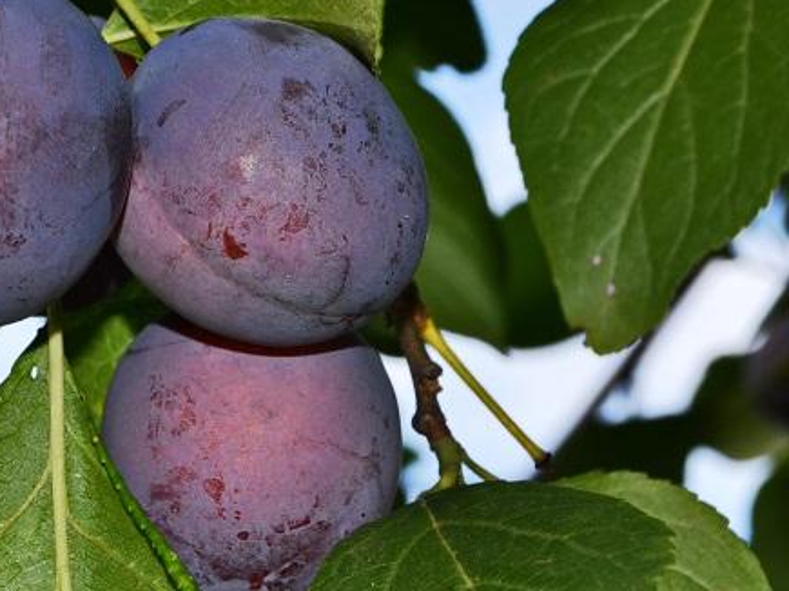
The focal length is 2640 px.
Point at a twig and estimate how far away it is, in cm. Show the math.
Location: (428, 394)
Opposite edges: (399, 296), (456, 484)
Span in the image = √((456 - 399)² + (484 - 296)²) = 196 px
Real span ≈ 2.6 cm
Depth = focal length · real span / span in the image = 2640 · 2.6 / 196 = 35.0 cm
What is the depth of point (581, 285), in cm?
42.4
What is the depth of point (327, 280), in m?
0.31
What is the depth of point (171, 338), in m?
0.34
